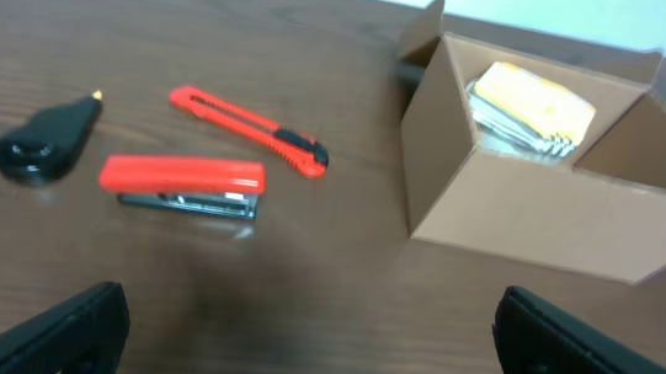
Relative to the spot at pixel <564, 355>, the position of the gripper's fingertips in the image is higher.
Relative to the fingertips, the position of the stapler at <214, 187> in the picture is higher.
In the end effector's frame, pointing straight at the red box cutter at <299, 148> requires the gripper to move down.
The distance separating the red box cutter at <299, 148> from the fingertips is 23.3cm.
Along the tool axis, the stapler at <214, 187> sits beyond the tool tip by 15.0cm.
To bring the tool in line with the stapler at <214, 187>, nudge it left.
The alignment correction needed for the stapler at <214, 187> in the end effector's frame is 6.0cm left and 5.2cm down.
